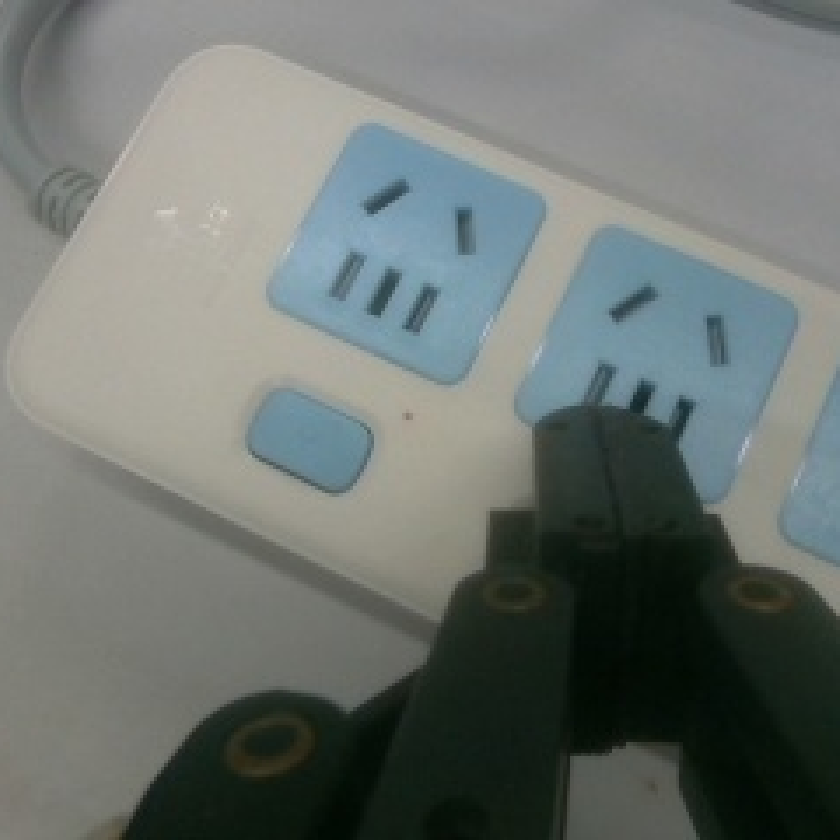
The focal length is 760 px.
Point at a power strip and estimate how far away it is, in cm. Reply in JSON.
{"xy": [341, 292], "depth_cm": 11.5}
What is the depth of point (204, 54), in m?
0.123
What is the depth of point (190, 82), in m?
0.122
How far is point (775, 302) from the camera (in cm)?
11.4
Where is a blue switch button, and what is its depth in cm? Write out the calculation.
Pixel: (309, 439)
Edges: (256, 415), (361, 464)
Apparent span = √((361 − 256)² + (464 − 415)²) = 116 px
Physical span ≈ 1.7 cm
Depth = focal length × physical span ÷ apparent span = 760 × 1.7 ÷ 116 = 11.1 cm
